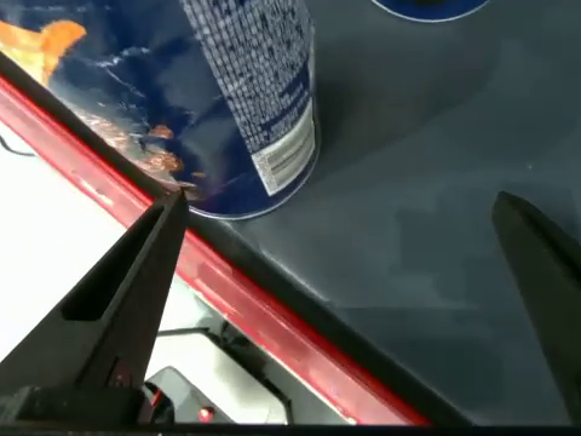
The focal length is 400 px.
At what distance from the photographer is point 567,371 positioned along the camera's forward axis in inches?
3.33

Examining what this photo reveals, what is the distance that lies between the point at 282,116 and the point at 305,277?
59 mm

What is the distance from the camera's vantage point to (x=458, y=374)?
0.409ft

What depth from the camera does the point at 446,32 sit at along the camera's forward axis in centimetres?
15.1

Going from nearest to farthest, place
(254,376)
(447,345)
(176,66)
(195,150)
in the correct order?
(176,66), (195,150), (447,345), (254,376)

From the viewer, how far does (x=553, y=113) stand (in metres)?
0.140

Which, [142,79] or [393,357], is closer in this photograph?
[142,79]

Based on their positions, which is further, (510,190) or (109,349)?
(510,190)

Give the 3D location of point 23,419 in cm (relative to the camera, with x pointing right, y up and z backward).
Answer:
(-3.9, -3.0, -6.0)

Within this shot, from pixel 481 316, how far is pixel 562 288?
4.4 centimetres

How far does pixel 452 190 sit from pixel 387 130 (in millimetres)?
32

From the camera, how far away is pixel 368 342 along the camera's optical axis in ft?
0.426

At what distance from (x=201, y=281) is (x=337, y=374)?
0.061m

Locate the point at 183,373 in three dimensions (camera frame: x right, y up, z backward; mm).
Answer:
(-245, -358, -918)

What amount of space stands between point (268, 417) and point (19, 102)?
2.767ft

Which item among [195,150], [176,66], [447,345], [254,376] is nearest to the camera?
[176,66]

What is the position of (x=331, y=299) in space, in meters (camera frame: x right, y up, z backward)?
(0.014, -0.028, -0.132)

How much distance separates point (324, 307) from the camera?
5.28 inches

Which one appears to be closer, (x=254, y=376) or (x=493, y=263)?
(x=493, y=263)

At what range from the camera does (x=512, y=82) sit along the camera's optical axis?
0.144 m

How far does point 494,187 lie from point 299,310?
0.267 feet

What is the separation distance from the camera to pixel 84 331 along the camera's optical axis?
75mm

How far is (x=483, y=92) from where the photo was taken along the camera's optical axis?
0.144m
